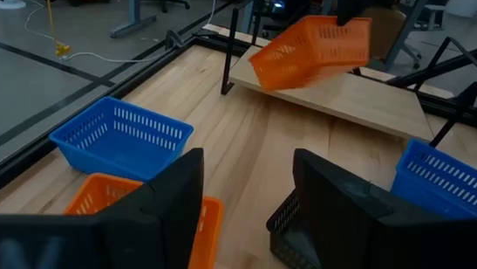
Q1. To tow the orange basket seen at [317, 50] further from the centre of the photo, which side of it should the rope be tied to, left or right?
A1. right

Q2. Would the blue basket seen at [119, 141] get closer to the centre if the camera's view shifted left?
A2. yes

